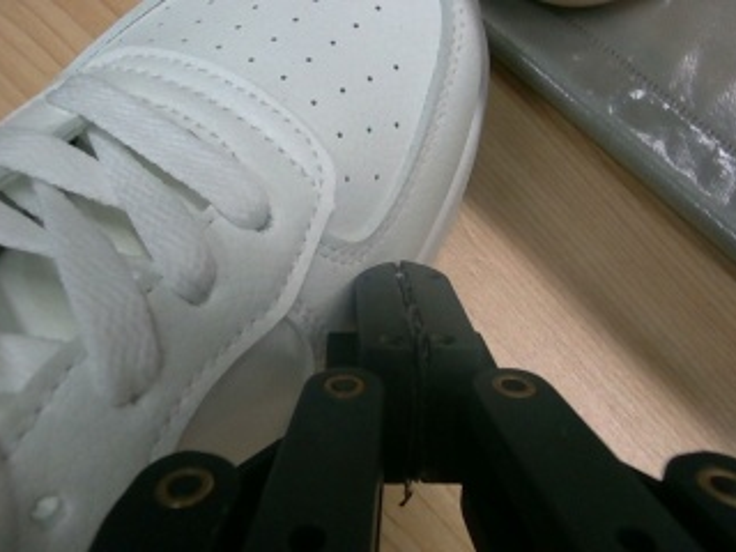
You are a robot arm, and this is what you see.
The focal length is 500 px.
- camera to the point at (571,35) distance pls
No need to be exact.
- Roughly 17 cm
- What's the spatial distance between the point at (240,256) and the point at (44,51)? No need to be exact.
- Roughly 14 cm
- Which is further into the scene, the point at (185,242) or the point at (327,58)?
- The point at (327,58)
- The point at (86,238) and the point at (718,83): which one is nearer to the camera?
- The point at (86,238)
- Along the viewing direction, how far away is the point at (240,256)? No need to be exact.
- Roughly 8 cm
